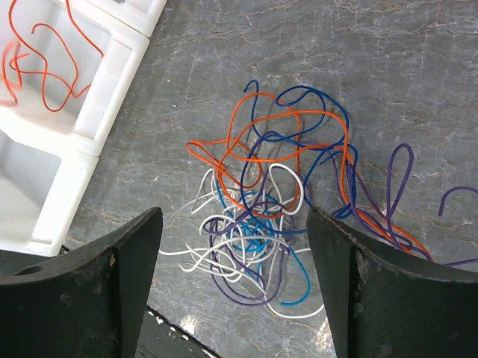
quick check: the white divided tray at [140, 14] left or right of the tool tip Left, as far as I can tell.
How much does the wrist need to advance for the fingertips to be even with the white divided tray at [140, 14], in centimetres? 17.9 cm more.
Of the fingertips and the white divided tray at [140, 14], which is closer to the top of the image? The white divided tray at [140, 14] is closer to the top edge than the fingertips.
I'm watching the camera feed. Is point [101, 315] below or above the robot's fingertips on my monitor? Point [101, 315] appears below the robot's fingertips in the photo.
